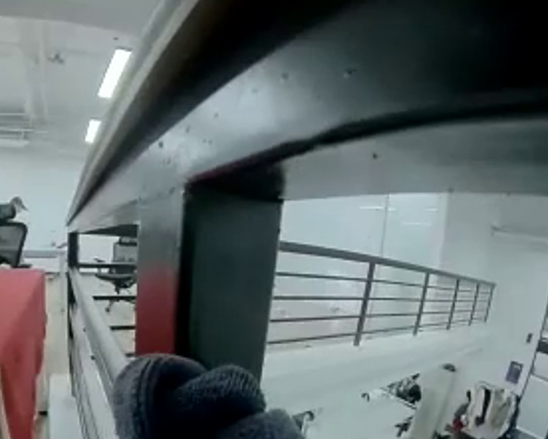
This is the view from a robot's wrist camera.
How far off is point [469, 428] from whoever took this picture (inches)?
It's roughly 186.2 inches from the lens.
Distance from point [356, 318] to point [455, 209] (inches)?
Approximately 106.1 inches.
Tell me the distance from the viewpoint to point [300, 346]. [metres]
Close to 2.324 metres.
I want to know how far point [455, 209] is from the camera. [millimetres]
Looks like 4305 millimetres.
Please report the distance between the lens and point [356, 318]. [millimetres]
Looks like 2690 millimetres.
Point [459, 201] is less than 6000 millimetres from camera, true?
yes
